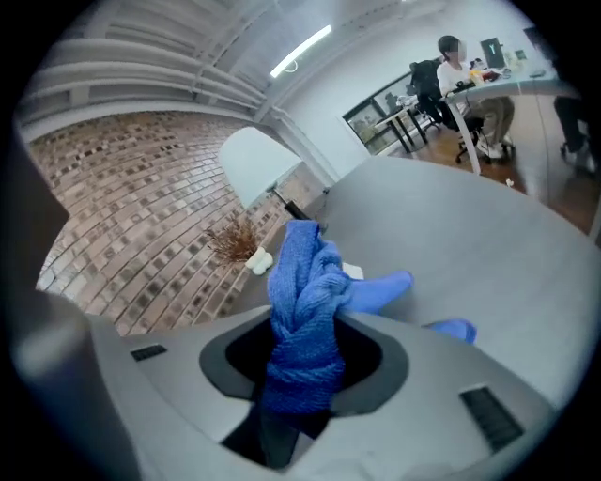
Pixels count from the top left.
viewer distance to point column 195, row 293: 529 millimetres.
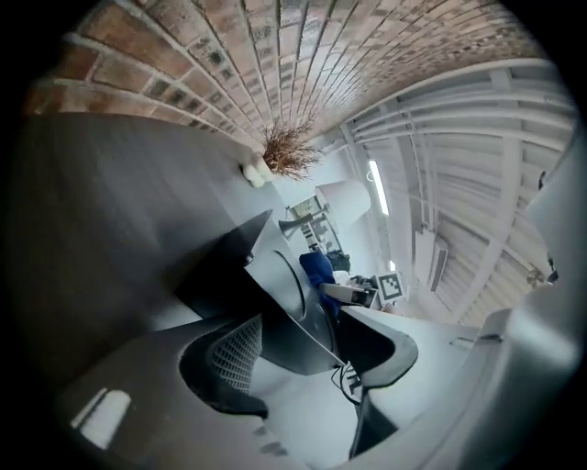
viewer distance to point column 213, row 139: 297 millimetres.
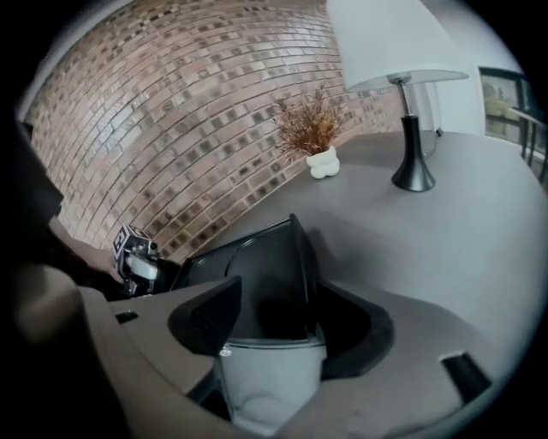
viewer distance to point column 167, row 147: 399 millimetres.
